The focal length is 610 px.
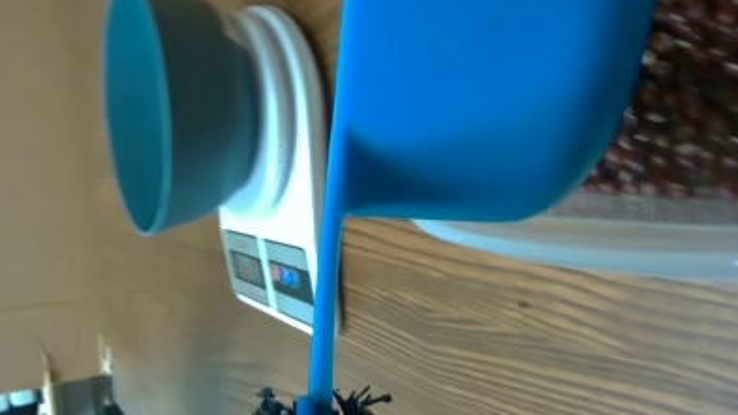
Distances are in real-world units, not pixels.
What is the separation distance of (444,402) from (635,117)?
19.2 centimetres

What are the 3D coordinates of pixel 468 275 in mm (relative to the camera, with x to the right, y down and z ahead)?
(48, 33, 299)

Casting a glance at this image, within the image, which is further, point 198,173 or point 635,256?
point 198,173

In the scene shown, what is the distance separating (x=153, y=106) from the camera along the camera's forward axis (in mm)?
471

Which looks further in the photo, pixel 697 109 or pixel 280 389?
pixel 280 389

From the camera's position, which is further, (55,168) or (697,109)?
(55,168)

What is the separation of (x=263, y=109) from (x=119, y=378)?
88.9 cm

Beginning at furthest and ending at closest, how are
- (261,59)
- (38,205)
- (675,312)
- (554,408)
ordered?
(38,205), (261,59), (554,408), (675,312)

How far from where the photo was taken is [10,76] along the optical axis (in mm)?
1018

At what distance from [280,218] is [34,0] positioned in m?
0.894

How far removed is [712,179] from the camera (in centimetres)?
17.1

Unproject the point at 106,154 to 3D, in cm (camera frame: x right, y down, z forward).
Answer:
(-43.6, -8.7, 98.4)

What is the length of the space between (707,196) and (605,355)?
0.091 metres

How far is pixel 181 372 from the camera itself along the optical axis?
73.0 centimetres

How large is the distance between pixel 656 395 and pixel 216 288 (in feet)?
1.470

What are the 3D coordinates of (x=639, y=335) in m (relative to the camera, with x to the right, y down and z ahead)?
(0.099, 0.047, 0.228)

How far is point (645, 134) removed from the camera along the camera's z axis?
18.5 cm

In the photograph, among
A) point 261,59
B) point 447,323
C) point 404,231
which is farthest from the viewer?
point 261,59

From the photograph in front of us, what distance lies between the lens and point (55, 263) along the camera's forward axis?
109.3 centimetres

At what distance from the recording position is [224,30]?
1.211 feet

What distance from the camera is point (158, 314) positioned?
0.790 meters

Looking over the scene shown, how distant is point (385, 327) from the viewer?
1.185 feet

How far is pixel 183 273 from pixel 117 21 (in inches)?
13.09
